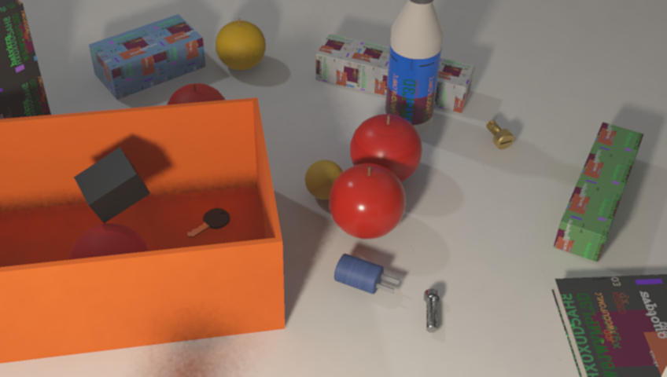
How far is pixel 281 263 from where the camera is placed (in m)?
0.758

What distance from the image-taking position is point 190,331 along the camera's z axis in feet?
2.625

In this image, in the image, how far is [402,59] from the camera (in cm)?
96.2

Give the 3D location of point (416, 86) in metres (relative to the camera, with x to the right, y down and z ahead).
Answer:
(0.093, -0.115, 0.980)

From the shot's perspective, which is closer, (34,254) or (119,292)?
(119,292)

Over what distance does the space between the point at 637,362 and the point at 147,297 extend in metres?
0.437

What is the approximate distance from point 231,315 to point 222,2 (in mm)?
579

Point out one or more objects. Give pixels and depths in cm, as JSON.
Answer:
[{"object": "box", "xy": [147, 56], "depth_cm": 105.5}]

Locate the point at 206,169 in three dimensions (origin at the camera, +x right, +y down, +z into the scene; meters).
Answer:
(-0.134, -0.020, 0.928)

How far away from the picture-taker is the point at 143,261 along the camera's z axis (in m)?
0.727

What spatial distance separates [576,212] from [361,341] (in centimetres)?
26.1

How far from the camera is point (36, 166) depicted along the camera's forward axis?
2.912 feet

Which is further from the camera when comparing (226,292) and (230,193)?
(230,193)

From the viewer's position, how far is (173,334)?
0.800 metres

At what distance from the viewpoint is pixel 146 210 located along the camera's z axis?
92.7 cm

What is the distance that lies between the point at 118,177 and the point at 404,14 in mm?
353

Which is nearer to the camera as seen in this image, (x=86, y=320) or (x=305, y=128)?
(x=86, y=320)

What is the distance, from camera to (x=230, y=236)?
0.901 metres
